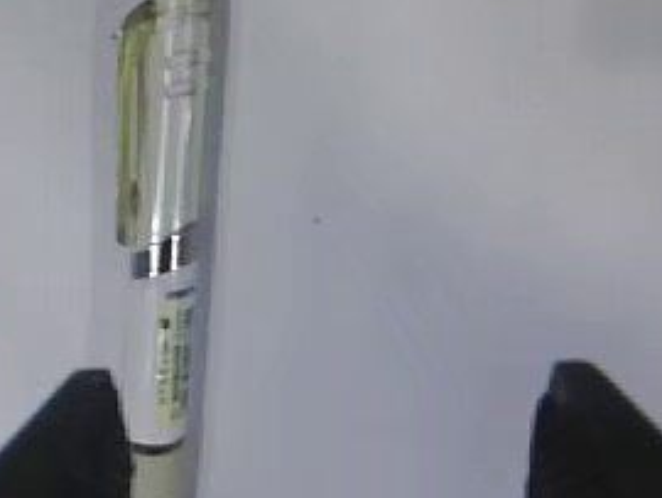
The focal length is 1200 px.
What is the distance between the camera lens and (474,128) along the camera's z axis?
0.701 ft

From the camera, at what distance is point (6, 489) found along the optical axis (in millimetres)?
94

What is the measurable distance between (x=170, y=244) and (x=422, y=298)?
0.157 ft

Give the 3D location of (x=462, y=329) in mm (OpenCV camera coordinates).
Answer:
(24, 15, 225)

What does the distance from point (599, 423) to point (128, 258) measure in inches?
4.93

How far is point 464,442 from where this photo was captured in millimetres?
232

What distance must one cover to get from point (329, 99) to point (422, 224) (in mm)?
29

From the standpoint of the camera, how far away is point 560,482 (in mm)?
109

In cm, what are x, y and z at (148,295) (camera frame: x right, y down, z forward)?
(-3.2, 0.8, 21.3)

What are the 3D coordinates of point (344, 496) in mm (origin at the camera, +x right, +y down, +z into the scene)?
(3, 47, 236)

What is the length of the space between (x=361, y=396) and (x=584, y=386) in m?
0.118

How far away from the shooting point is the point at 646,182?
0.217 metres

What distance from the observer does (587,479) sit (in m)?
0.100

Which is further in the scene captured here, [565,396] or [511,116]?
[511,116]

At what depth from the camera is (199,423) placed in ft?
0.759

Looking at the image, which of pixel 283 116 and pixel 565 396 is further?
pixel 283 116

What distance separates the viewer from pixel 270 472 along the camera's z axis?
234 millimetres

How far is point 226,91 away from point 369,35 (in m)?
0.027

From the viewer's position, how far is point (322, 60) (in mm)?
210

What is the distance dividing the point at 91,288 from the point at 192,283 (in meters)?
0.020
